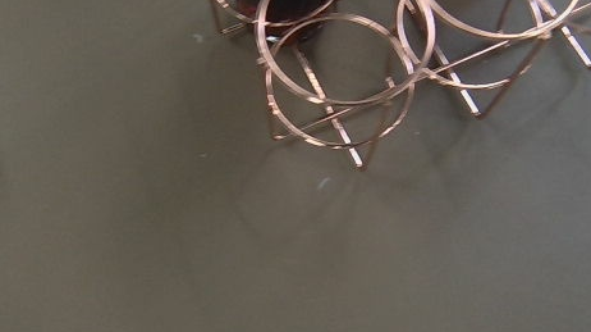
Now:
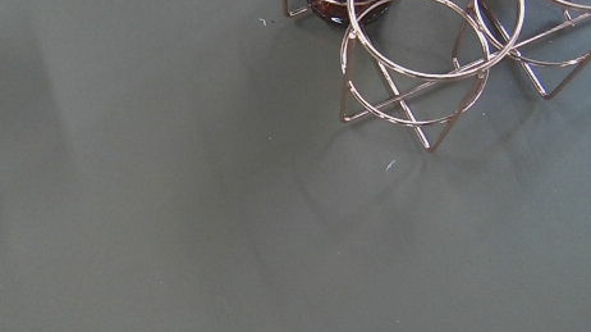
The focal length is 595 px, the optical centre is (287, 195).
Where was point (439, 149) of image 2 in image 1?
[370, 168]
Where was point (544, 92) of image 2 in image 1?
[476, 112]
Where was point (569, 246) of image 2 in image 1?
[499, 267]
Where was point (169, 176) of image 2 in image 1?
[99, 194]
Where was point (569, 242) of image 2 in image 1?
[499, 263]
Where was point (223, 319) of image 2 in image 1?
out of view
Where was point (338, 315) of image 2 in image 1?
out of view
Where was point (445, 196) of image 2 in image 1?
[376, 216]
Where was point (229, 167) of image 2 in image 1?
[160, 185]
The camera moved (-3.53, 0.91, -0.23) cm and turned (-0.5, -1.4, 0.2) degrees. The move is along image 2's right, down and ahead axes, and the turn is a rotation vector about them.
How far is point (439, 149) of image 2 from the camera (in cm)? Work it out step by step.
In image 1: (370, 168)
Lens distortion: small
Without the rotation = (370, 168) rotated by (0.5, 1.4, -0.2) degrees = (385, 162)
Shift in x = 385 - 439 = -54 px
Pixels from centre = 385 - 287 = 98 px
Depth = (focal length * move right - pixels from centre * move ahead) / shift = (595 * (-3.53) - 98 * (-0.23)) / (-54) = (-2100.35 - (-22.54)) / (-54) = -2077.81 / (-54) = 38.5 cm
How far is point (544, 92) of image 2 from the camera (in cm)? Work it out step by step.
In image 1: (476, 112)
Lens distortion: small
Without the rotation = (476, 112) rotated by (0.5, 1.4, -0.2) degrees = (492, 105)
Shift in x = 492 - 544 = -52 px
Pixels from centre = 492 - 287 = 205 px
Depth = (focal length * move right - pixels from centre * move ahead) / shift = (595 * (-3.53) - 205 * (-0.23)) / (-52) = (-2100.35 - (-47.15)) / (-52) = -2053.2 / (-52) = 39.5 cm
